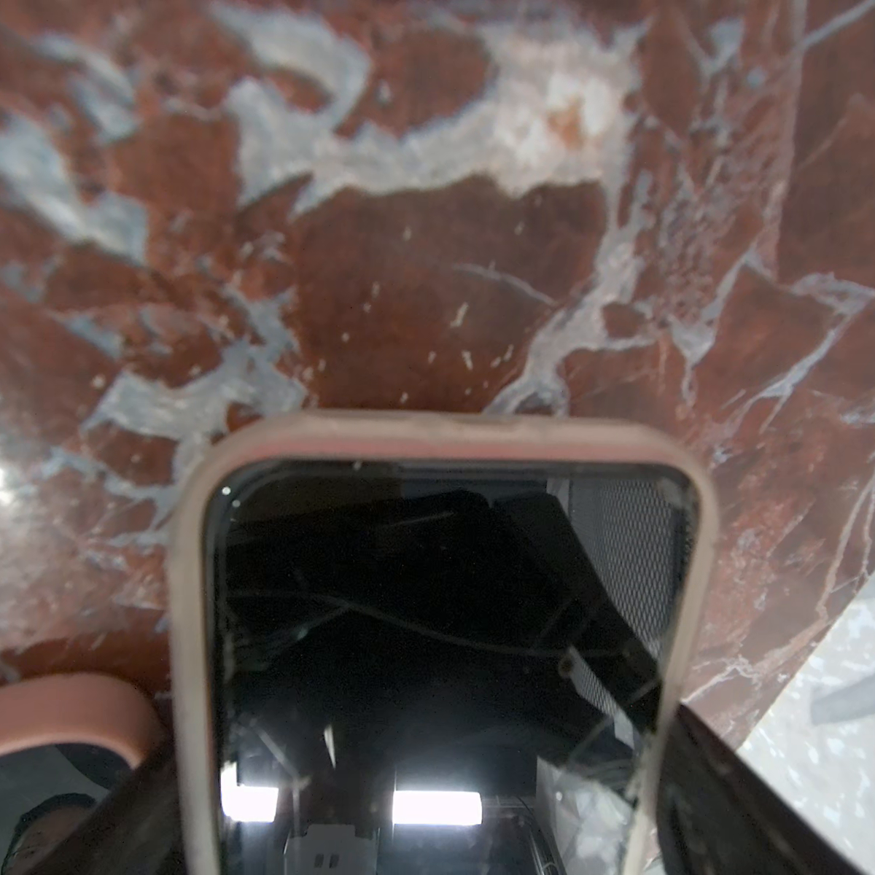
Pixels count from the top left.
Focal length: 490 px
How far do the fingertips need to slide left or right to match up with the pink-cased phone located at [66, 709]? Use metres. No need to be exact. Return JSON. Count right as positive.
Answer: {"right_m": -0.06}
